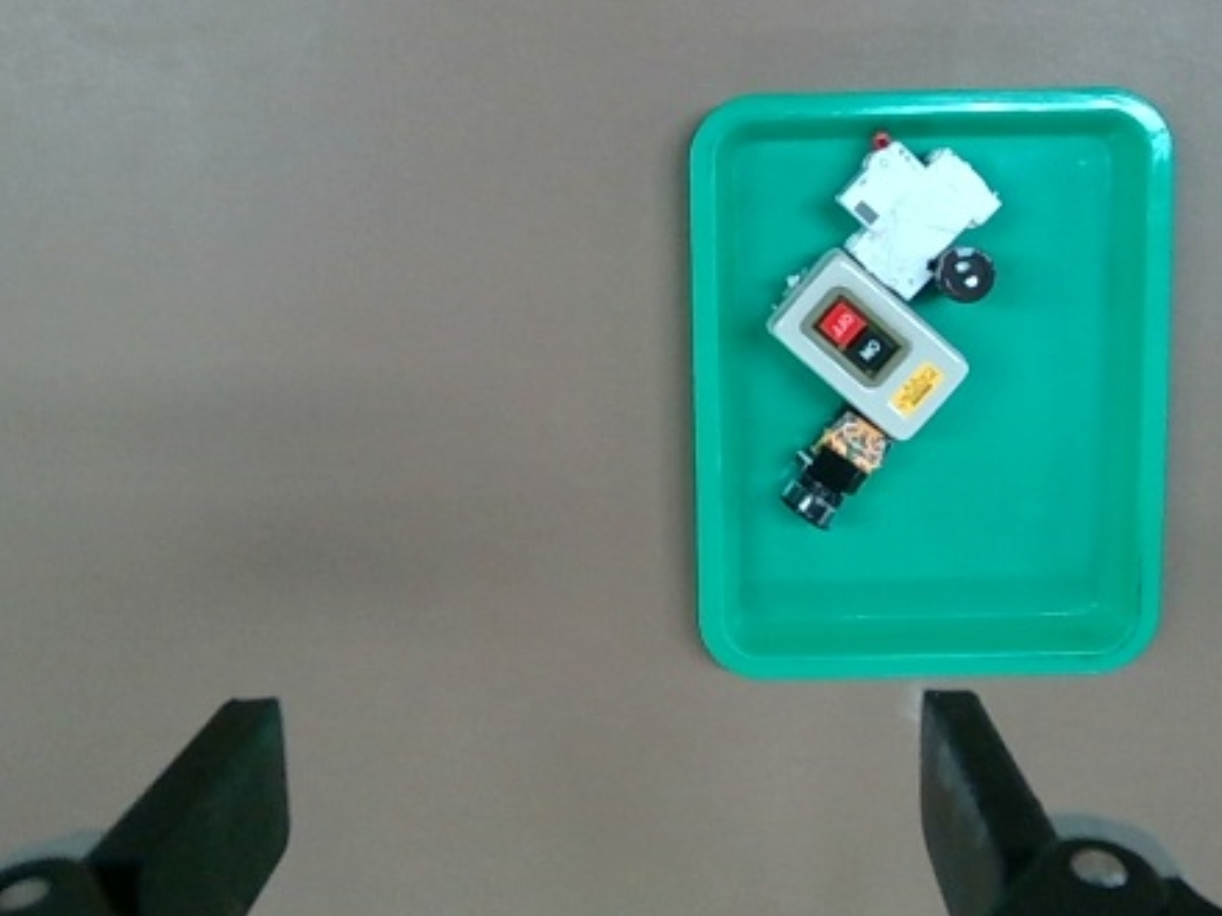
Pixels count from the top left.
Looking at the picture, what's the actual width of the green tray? 26.1 centimetres
